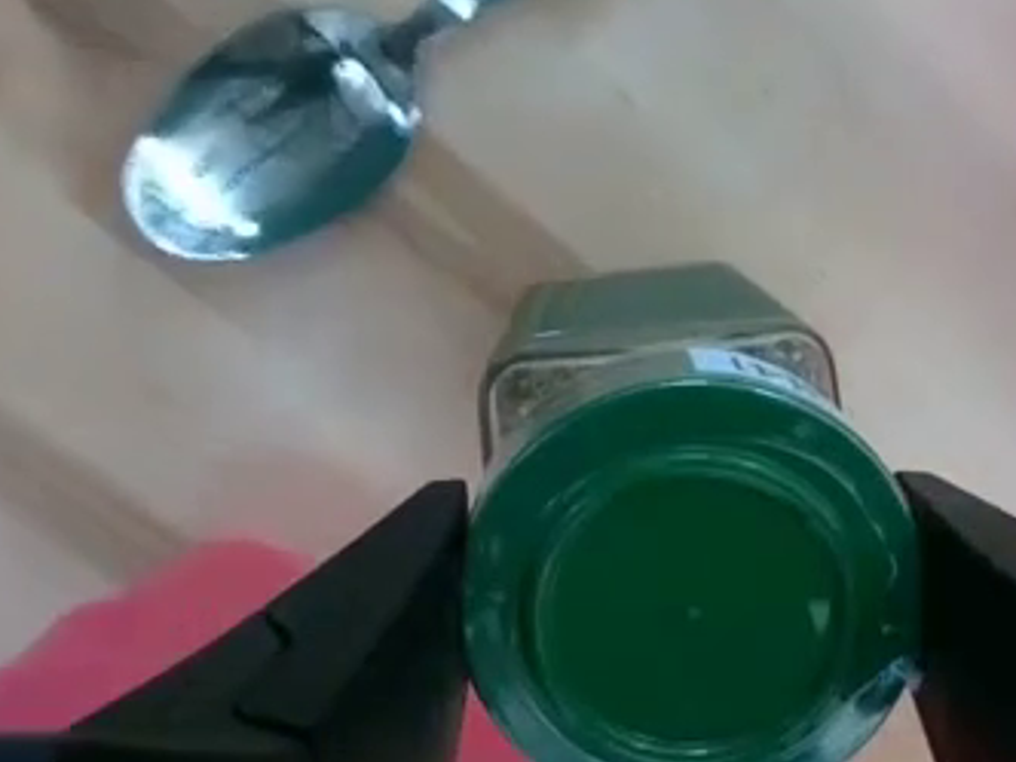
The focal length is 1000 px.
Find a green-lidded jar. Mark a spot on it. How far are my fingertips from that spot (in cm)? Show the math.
Where the fingertips would meet: pixel (700, 532), depth ≈ 10.9 cm
Green-lidded jar: pixel (693, 589), depth ≈ 9.3 cm
Ahead = object depth − fingertip depth = 9.3 − 10.9 = -1.6 cm
Right of the fingertips ≈ -0.2 cm
Down from the fingertips ≈ 0.3 cm
Straight-line distance = √(ahead² + right² + down²) = √((-1.6)² + (-0.2)² + 0.3²) = 1.6 cm
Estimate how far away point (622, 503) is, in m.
0.092
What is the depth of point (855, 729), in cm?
9.6
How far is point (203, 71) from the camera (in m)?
0.184
